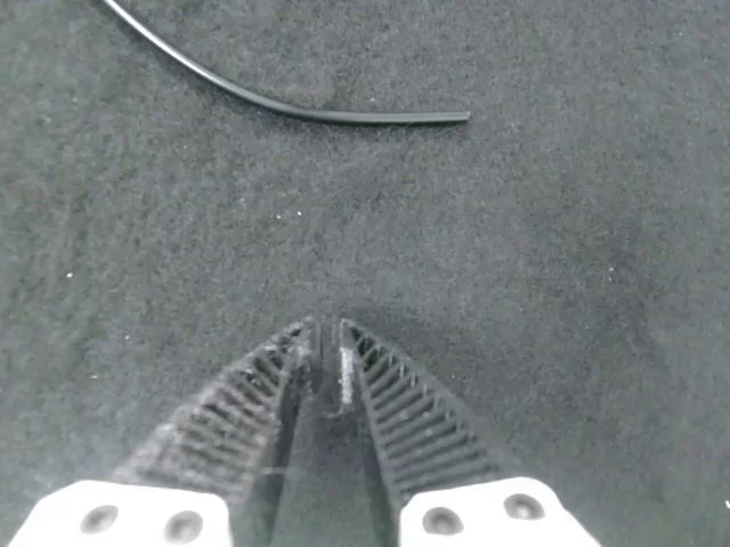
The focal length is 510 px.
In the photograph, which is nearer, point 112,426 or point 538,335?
point 112,426

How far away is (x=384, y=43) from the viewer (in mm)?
148

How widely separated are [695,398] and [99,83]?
0.192m

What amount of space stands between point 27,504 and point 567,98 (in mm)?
182

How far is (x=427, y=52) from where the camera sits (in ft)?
0.494

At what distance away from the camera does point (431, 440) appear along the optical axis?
0.086 meters

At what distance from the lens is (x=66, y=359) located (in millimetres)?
126

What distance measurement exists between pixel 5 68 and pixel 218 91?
0.053 metres

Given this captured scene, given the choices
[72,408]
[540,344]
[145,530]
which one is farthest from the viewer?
[540,344]

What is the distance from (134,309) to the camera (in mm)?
130

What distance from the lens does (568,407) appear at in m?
0.149

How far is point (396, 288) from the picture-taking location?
0.468 ft

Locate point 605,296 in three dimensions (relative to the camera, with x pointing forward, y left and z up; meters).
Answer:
(0.155, -0.069, -0.007)

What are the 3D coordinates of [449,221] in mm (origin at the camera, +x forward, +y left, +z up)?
(147, -21, 15)

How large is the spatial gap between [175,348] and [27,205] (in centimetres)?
5.0

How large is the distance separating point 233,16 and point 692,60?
5.71 inches

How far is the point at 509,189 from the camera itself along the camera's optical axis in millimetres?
152

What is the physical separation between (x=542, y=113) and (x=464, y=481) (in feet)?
0.382

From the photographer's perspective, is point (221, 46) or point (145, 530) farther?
point (221, 46)

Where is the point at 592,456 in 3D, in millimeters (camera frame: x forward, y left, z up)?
(150, -63, -53)

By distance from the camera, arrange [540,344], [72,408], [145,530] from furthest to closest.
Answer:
[540,344] > [72,408] > [145,530]

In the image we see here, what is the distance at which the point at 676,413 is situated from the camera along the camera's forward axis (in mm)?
156

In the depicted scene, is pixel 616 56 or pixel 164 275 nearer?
pixel 164 275
